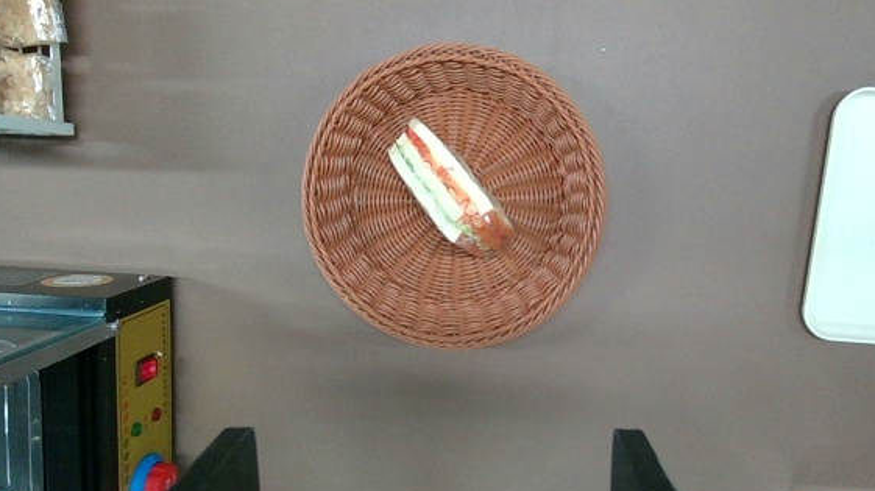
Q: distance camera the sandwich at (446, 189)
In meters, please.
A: About 0.528 meters.
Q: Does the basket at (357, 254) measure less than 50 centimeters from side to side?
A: Yes.
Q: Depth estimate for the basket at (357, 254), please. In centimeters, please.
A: About 62.3 centimeters.
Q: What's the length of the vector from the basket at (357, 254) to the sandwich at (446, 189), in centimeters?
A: About 14.8 centimeters.
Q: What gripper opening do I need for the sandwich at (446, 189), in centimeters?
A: About 5.1 centimeters.
